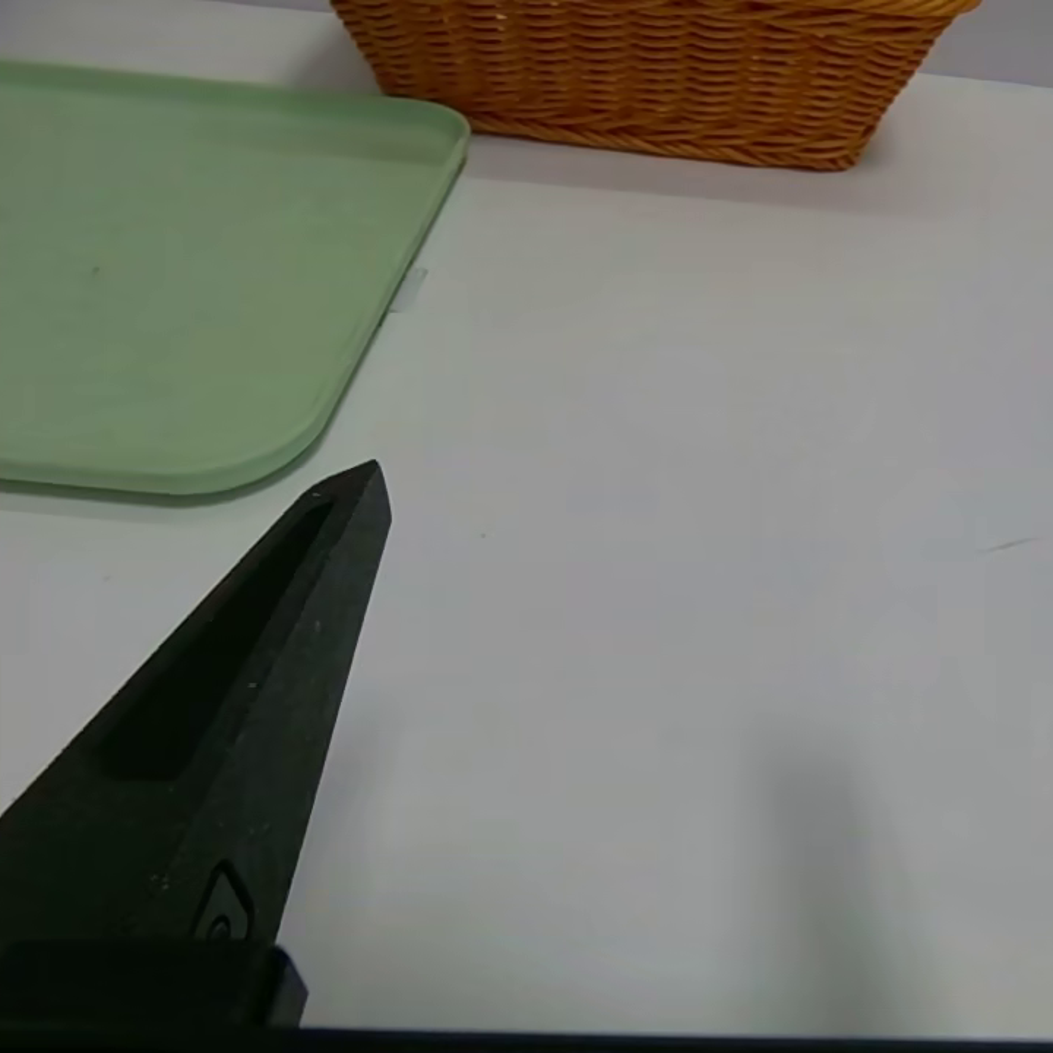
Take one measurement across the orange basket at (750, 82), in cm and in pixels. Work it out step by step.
Physical size ≈ 23.6 cm
Opposite edges: (380, 84), (903, 84)
Size in pixels = 903 − 380 = 523 px
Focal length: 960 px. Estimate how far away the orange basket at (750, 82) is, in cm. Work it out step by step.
Distance from the camera = focal length × physical size ÷ size in pixels = 960 × 23.6 ÷ 523 = 43.3 cm
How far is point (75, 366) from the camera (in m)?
0.28
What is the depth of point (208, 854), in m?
0.08
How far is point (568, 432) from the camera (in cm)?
28.2
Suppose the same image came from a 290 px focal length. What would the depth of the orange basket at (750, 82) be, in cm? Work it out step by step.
Distance from the camera = focal length × physical size ÷ size in pixels = 290 × 23.6 ÷ 523 = 13.1 cm
